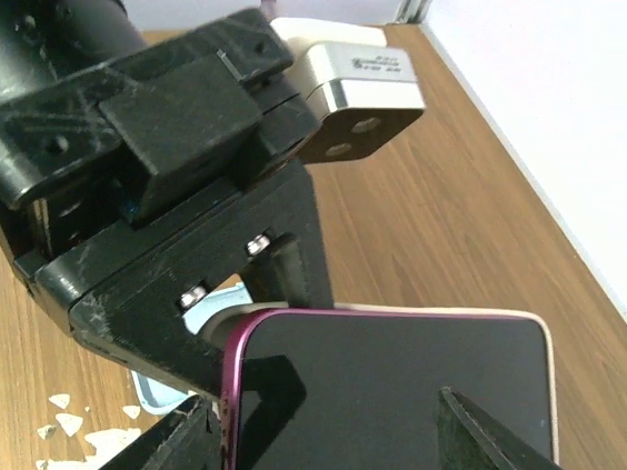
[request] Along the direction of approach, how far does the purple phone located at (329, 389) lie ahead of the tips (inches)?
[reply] 0.5
